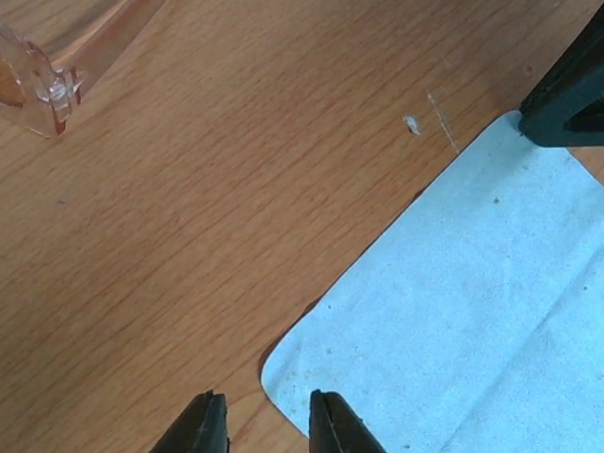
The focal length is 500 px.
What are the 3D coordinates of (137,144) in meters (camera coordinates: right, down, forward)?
(-0.054, -0.027, 0.162)

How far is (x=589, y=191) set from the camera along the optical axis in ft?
0.643

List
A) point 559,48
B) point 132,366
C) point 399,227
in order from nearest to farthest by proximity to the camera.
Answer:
point 132,366
point 399,227
point 559,48

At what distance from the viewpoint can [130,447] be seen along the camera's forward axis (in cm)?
14.4

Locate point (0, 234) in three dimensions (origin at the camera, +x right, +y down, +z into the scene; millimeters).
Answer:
(-93, 2, 147)

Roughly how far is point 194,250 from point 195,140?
37 mm

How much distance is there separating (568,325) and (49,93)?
0.186 metres

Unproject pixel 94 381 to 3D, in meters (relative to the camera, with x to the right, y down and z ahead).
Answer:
(-0.063, 0.047, 0.145)

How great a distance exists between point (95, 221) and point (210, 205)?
3.7cm

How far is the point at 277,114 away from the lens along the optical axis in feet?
0.574

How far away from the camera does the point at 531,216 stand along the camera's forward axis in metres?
0.189

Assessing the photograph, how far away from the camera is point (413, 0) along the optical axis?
0.196 m

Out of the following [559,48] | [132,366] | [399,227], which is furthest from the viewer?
[559,48]

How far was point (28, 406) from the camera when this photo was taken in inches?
5.50

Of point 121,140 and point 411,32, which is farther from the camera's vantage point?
point 411,32

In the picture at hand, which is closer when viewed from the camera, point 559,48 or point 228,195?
point 228,195

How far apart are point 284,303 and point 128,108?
3.24 inches

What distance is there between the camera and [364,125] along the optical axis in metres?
0.181

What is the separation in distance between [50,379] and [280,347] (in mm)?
70

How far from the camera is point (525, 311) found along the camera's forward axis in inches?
7.12

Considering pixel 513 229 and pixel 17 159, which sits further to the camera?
pixel 513 229

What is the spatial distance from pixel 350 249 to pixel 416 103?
2.38 inches

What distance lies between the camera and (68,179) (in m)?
0.155
